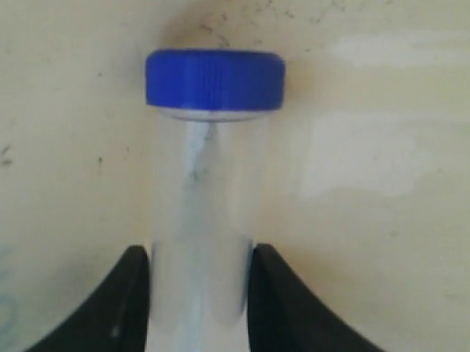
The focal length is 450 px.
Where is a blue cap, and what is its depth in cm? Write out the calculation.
Position in the image: (213, 80)
Edges: (215, 49), (215, 110)
Size in the image = 110 - 49 = 61 px
Real size ≈ 1.3 cm
Depth = focal length · real size / size in the image = 450 · 1.3 / 61 = 9.6 cm
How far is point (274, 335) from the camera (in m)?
0.087
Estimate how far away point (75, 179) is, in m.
0.129
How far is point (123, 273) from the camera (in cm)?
10.0
